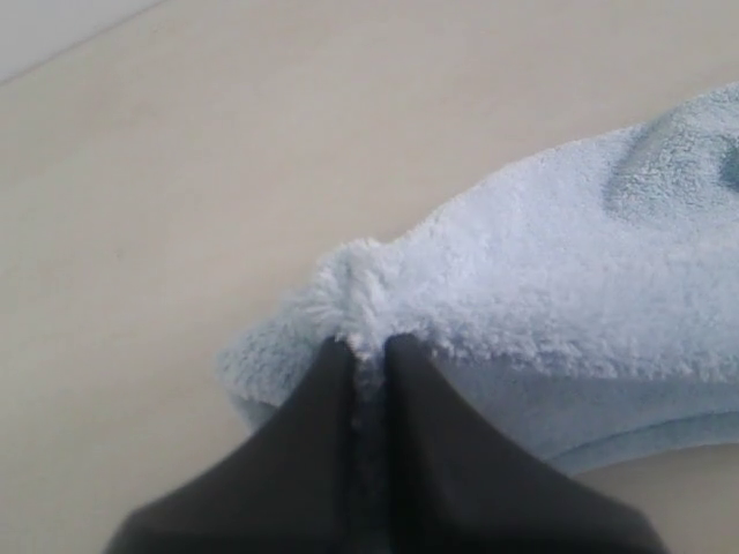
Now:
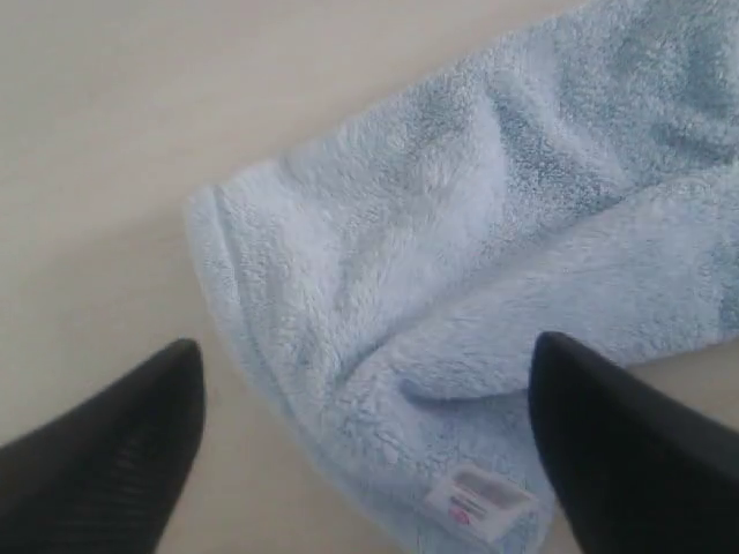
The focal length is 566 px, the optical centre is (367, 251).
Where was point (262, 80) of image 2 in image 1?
[275, 236]
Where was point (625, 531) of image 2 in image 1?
on the gripper
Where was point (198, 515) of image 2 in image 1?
out of view
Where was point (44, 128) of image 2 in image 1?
[77, 290]
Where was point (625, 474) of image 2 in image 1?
on the gripper
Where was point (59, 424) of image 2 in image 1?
on the gripper
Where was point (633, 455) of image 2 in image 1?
on the gripper
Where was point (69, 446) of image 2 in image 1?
on the gripper
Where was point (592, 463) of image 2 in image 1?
on the gripper
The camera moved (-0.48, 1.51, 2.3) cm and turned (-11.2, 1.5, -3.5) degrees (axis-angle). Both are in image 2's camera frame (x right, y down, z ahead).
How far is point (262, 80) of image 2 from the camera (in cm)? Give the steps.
In image 1: (275, 236)
Lens distortion: small
With the camera's turn undone = (275, 236) rotated by (11.2, -1.5, 3.5) degrees = (262, 117)
Parallax in y = 117 − 80 = 37 px
Pixels from centre = 117 − 251 = -134 px
Depth = (focal length × move down − pixels from centre × move ahead) / parallax = (566 × 1.51 − (-134) × 2.3) / 37 = (854.66 − (-308.2)) / 37 = 1162.86 / 37 = 31.4 cm
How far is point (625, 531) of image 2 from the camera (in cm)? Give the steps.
In image 1: it moves with the camera, so can't triangulate
Estimated depth ≈ 8.5 cm
